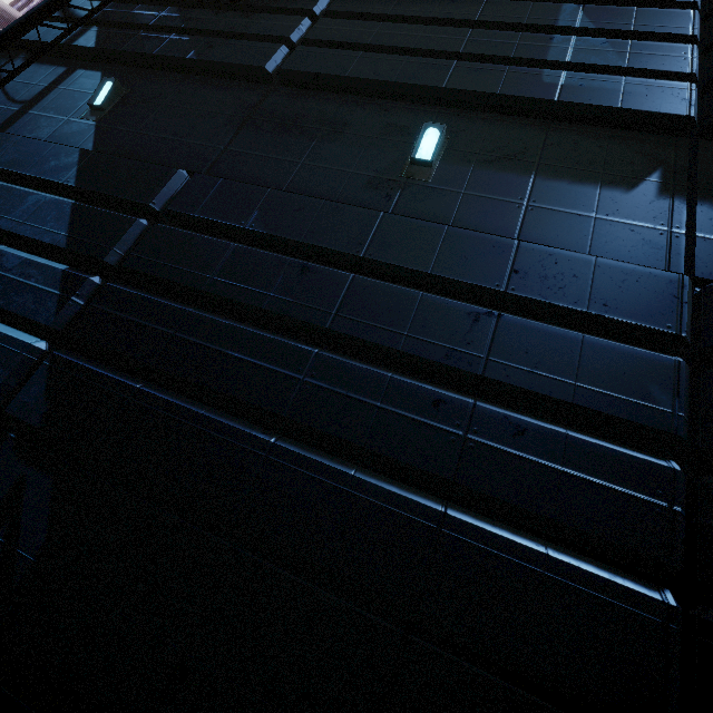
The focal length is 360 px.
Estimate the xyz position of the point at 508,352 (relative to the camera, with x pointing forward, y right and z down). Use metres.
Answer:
(3.23, 1.38, -0.04)

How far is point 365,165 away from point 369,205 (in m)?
0.76

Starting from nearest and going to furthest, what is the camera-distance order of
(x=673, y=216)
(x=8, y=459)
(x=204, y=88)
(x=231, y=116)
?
(x=8, y=459) → (x=673, y=216) → (x=231, y=116) → (x=204, y=88)

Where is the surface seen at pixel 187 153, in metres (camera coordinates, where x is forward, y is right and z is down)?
(5.32, -2.52, -3.03)

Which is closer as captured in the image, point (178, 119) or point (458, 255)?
point (458, 255)

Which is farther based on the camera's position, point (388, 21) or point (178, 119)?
point (388, 21)

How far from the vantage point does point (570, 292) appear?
343 centimetres

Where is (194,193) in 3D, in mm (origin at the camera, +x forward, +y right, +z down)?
(4590, -2087, -2101)

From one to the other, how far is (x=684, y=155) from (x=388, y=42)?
4.53m

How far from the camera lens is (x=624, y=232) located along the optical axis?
3.93 metres

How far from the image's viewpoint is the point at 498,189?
14.4 ft

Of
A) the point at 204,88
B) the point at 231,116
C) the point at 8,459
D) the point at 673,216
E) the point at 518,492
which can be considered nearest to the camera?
the point at 518,492

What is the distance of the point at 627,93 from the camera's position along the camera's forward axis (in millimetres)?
4598

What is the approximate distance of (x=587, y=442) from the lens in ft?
9.29

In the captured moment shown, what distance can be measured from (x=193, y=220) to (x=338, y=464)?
11.5ft

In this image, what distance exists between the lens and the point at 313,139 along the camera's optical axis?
5160mm

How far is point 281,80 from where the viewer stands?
18.9ft

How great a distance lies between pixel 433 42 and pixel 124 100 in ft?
17.2

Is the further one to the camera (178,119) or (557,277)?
(178,119)

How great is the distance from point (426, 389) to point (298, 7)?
7.67 m

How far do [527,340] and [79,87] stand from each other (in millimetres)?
8734

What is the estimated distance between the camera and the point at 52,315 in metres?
3.94

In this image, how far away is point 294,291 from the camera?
3758 mm
